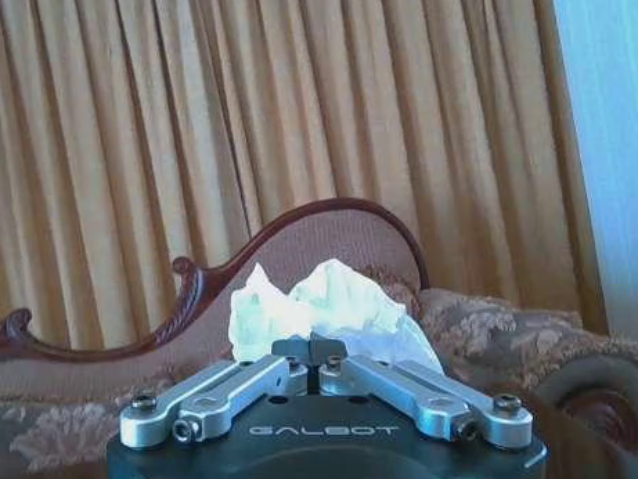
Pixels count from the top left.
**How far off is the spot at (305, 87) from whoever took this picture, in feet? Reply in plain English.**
About 7.8 ft from the camera.

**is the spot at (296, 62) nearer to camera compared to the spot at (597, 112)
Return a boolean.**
false

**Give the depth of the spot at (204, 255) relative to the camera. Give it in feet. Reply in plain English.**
It's 7.5 ft away.

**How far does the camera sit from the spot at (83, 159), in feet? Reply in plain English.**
Its depth is about 7.3 ft.

